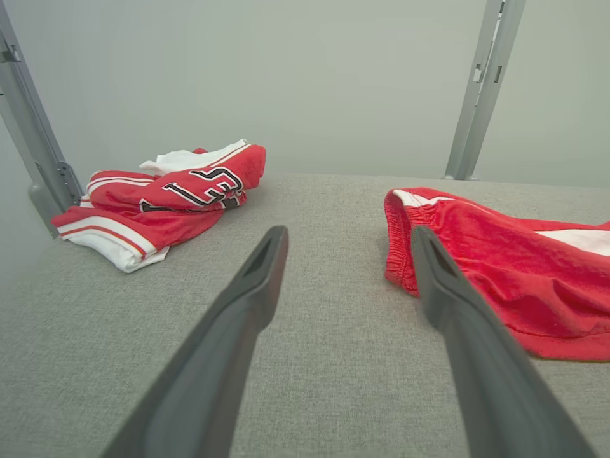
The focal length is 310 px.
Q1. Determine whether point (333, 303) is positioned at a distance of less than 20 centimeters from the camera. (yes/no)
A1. no

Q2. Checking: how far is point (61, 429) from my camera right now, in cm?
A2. about 19.8 centimeters

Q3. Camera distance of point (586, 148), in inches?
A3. about 26.6 inches

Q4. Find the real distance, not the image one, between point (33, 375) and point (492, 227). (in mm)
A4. about 364 millimeters

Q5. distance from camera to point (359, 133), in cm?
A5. about 71.7 centimeters

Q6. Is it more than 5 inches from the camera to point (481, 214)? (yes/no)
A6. yes

